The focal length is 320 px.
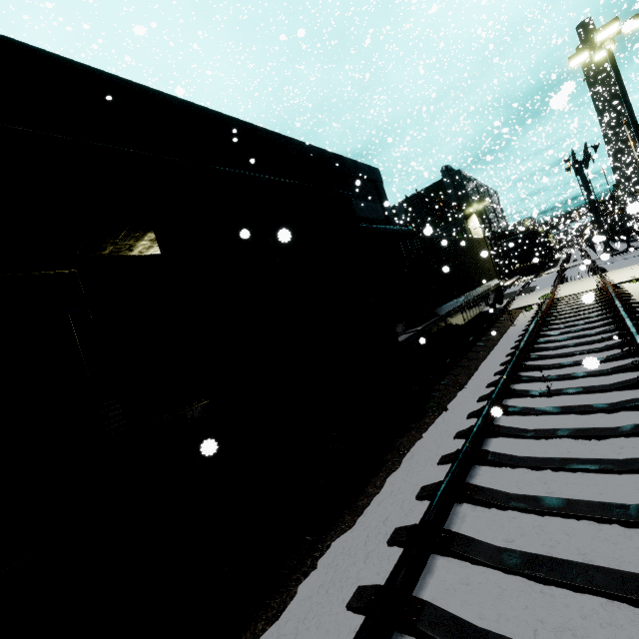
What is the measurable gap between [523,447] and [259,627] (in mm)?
3708

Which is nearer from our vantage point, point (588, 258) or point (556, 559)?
point (556, 559)

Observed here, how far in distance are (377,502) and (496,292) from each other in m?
15.3

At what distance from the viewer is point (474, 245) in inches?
631

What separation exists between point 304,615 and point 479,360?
8252mm

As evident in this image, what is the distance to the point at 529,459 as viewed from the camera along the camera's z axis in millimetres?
3895

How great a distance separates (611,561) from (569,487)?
958 millimetres

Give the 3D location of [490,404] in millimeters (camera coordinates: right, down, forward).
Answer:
(2814, 1403, 5250)

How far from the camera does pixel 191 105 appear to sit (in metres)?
10.8

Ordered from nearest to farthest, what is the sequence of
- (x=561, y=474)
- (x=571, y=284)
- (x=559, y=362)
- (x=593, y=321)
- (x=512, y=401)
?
(x=561, y=474) → (x=512, y=401) → (x=559, y=362) → (x=593, y=321) → (x=571, y=284)

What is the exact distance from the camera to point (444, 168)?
38938mm

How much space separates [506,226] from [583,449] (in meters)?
64.0

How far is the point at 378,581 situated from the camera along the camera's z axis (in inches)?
116

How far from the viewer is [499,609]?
2.36m

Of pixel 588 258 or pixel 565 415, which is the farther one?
pixel 588 258

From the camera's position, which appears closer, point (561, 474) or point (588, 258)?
point (561, 474)

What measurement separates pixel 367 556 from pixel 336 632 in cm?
81

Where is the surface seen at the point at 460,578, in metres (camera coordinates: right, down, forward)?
(1.19, 2.18, 2.69)

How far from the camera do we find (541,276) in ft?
104

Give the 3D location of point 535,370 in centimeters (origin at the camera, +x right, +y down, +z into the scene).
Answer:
(465, 111, 687)

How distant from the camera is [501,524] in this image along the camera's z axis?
311cm

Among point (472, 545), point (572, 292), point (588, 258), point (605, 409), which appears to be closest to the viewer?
point (472, 545)

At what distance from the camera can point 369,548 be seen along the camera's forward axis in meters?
3.46
